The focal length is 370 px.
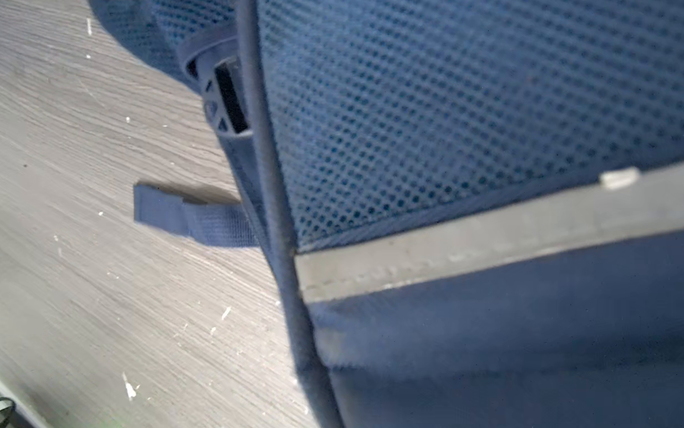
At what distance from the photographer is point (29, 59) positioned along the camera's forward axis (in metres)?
0.321

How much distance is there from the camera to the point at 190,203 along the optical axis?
23.9cm

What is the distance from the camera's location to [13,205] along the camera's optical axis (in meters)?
0.365

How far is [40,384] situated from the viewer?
37.9 centimetres

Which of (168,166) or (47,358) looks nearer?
(168,166)

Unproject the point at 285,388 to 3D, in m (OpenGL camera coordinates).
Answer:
(-0.031, -0.096, -0.219)

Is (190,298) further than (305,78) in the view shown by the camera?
Yes

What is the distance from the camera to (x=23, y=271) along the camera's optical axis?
36.9 centimetres

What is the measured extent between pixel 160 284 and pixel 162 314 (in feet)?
0.066

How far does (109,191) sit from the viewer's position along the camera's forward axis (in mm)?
287

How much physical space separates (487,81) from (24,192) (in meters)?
0.415

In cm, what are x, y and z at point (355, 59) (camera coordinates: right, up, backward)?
(0.3, 2.7, -7.2)

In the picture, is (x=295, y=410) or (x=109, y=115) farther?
(x=109, y=115)

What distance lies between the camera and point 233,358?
239mm

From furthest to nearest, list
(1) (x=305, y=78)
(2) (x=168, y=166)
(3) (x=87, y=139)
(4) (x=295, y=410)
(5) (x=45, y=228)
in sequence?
(5) (x=45, y=228), (3) (x=87, y=139), (2) (x=168, y=166), (4) (x=295, y=410), (1) (x=305, y=78)

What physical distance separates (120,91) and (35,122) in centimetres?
11.3

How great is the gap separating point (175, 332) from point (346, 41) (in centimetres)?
24.8

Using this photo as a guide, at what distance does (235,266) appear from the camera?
23.0cm

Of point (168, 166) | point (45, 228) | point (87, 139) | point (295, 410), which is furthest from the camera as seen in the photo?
point (45, 228)

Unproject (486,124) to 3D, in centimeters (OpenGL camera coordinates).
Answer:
(2.4, 1.4, -6.0)

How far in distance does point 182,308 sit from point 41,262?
7.04 inches

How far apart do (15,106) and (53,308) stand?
162mm

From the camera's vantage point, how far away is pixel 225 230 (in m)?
0.226
